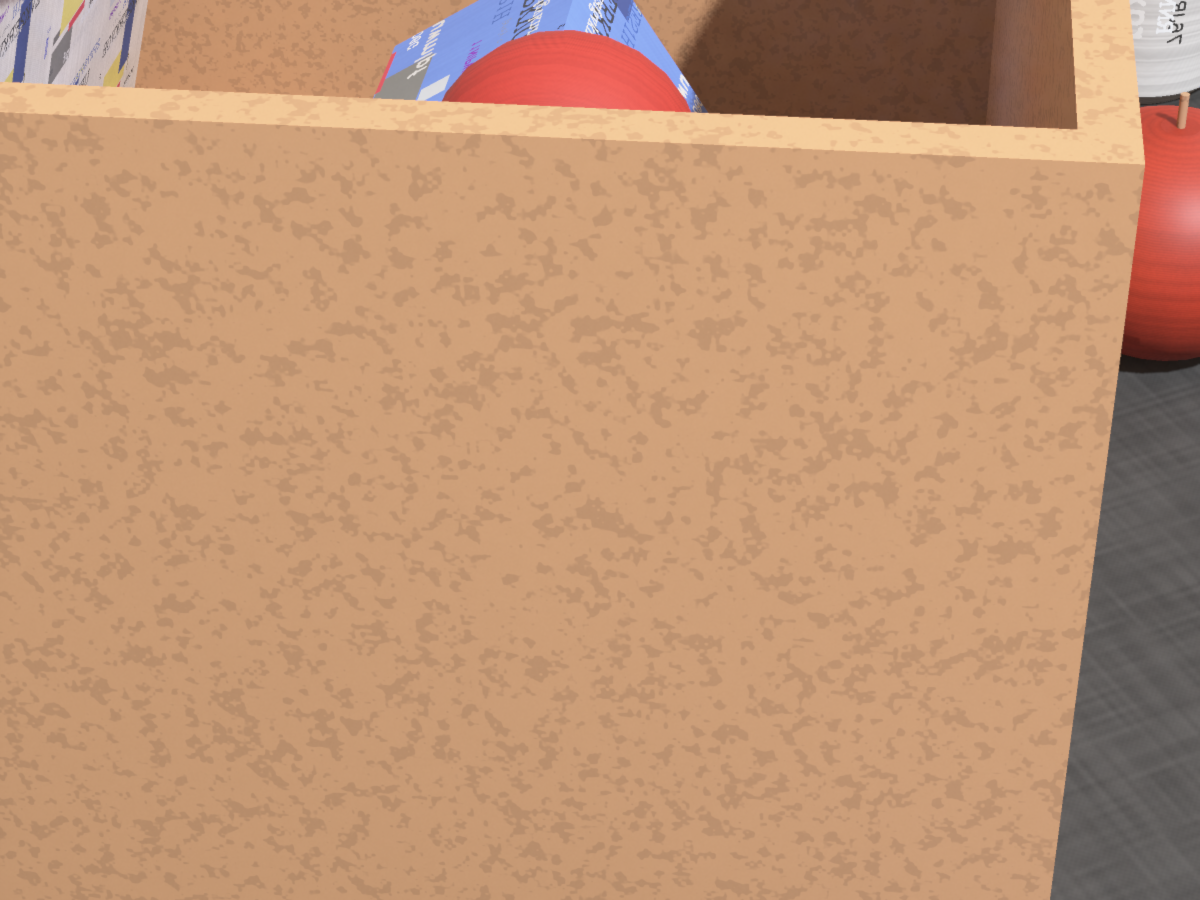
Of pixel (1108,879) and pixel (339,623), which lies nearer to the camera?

Pixel (339,623)

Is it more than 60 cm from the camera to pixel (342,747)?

No

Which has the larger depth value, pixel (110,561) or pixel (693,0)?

Pixel (693,0)

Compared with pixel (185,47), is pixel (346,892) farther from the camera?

No

